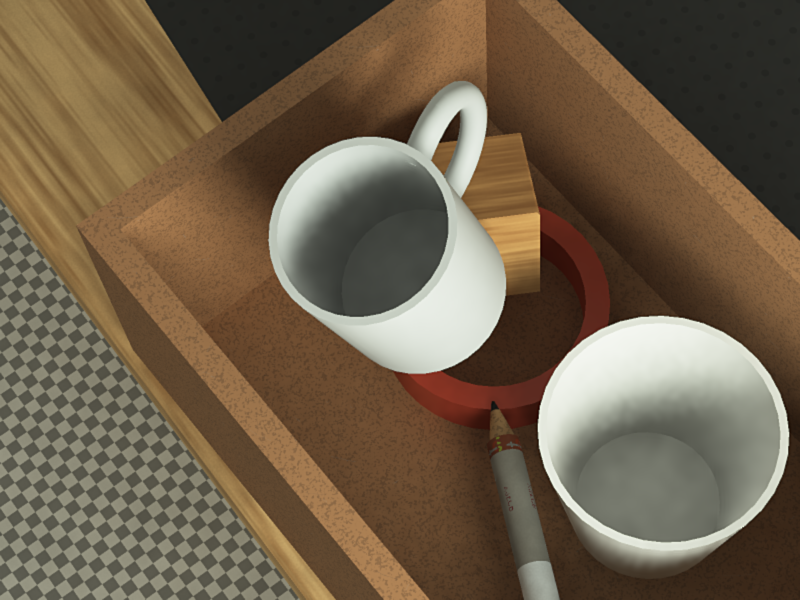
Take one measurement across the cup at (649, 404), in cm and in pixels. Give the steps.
Physical size ≈ 9.1 cm
Edge pixels: (612, 325), (717, 547)
Apparent size = √((717 − 612)² + (547 − 325)²) = 246 px
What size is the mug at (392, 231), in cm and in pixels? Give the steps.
Physical size ≈ 7.8 cm
Edge pixels: (269, 246), (479, 222)
Apparent size = √((479 − 269)² + (246 − 222)²) = 211 px
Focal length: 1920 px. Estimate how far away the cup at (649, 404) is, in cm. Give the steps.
Depth = focal length × physical size ÷ apparent size = 1920 × 9.1 ÷ 246 = 71.0 cm
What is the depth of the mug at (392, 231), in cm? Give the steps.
Depth = focal length × physical size ÷ apparent size = 1920 × 7.8 ÷ 211 = 71.0 cm
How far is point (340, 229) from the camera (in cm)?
72.4
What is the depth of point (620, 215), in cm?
79.7
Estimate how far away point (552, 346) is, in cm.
81.2
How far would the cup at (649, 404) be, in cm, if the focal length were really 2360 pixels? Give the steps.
Depth = focal length × physical size ÷ apparent size = 2360 × 9.1 ÷ 246 = 87.3 cm
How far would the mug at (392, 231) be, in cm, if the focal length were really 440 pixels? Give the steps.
Depth = focal length × physical size ÷ apparent size = 440 × 7.8 ÷ 211 = 16.3 cm
